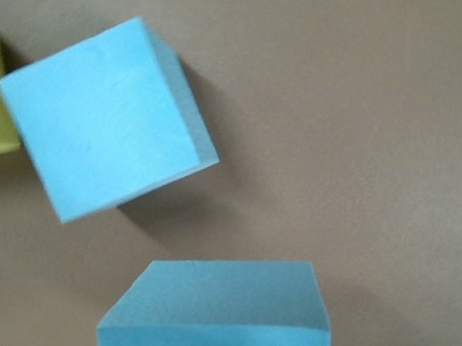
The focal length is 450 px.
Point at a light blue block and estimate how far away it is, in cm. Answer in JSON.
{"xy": [105, 115], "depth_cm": 16.9}
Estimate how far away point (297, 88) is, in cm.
22.2
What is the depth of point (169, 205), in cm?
23.2
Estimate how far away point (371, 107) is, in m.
0.221
